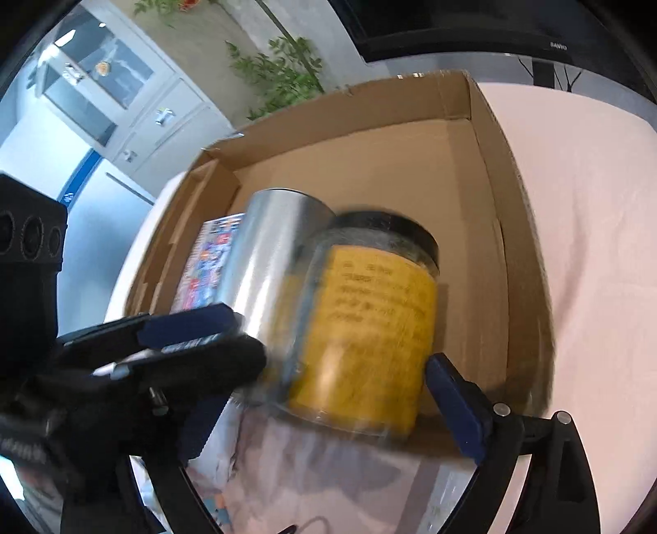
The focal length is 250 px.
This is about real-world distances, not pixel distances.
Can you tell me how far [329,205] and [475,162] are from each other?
178mm

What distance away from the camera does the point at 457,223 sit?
0.685 feet

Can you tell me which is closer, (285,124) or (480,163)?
(480,163)

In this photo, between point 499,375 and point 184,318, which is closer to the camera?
point 184,318

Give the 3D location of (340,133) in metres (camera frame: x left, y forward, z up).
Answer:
(-0.019, 0.331, 0.225)

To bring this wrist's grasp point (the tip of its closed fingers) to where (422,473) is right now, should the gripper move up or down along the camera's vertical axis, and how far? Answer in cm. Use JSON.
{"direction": "down", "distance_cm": 10.9}

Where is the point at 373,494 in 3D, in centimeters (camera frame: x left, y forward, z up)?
(-3.8, 15.1, -17.0)

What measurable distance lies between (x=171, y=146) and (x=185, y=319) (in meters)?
1.044

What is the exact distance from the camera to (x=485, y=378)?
157 mm

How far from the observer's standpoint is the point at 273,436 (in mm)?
209

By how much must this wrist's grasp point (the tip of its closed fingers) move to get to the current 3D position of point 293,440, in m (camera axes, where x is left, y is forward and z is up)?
(0.032, 0.070, -0.106)

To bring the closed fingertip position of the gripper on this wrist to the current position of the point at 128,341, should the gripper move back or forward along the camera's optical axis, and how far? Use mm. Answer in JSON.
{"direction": "back", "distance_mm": 43}

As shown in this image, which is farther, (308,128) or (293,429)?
(308,128)

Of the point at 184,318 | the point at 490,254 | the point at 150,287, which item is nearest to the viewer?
the point at 184,318

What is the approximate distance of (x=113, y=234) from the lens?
117.6cm

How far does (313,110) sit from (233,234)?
0.210m

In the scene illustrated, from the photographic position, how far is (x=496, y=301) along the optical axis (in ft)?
0.565

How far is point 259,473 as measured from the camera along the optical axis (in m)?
0.196

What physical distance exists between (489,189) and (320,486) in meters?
0.324

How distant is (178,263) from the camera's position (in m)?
0.315

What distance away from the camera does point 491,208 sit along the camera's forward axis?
199 mm

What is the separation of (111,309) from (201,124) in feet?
2.170

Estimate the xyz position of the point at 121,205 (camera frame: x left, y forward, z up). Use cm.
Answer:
(128.8, 114.0, 49.6)

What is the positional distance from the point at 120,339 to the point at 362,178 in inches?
11.04

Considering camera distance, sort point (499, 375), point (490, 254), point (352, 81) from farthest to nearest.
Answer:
point (352, 81) > point (490, 254) > point (499, 375)

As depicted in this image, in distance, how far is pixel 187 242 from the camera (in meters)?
0.327

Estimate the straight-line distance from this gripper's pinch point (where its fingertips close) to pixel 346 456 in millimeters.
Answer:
117
